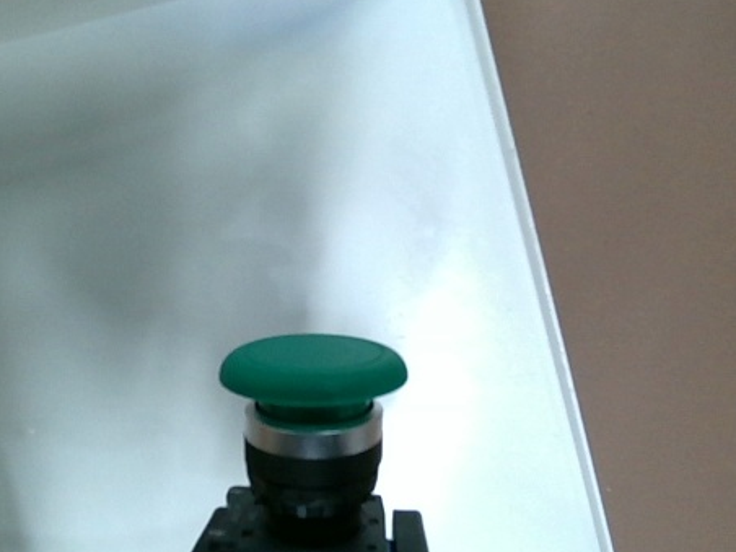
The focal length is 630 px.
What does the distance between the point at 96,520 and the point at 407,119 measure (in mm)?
187

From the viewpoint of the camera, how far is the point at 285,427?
125 mm

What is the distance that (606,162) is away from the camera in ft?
0.988

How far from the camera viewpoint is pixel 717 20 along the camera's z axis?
304 mm

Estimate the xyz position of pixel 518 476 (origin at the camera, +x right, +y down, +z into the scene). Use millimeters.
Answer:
(58, 78, 240)

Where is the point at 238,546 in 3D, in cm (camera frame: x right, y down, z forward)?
(-2.7, 5.6, 12.6)

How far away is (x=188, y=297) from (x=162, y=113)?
0.215ft

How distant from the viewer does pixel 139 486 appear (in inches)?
8.99

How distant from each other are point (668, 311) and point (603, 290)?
35 millimetres

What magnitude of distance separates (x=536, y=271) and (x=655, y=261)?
0.311ft

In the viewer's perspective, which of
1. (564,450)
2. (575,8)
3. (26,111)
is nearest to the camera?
(26,111)

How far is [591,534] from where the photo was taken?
24.3cm

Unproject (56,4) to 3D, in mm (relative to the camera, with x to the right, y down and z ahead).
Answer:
(-107, -93, 220)

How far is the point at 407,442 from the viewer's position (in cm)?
23.6

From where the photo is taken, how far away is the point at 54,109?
0.222 m

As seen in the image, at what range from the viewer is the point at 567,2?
297 millimetres

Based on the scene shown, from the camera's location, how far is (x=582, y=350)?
0.998 feet

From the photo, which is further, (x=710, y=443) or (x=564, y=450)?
(x=710, y=443)

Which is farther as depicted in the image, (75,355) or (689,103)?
(689,103)

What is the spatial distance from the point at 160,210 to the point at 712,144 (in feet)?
0.836

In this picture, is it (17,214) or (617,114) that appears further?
(617,114)

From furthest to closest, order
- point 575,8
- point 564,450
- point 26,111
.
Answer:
1. point 575,8
2. point 564,450
3. point 26,111

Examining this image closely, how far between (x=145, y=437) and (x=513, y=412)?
0.455 ft
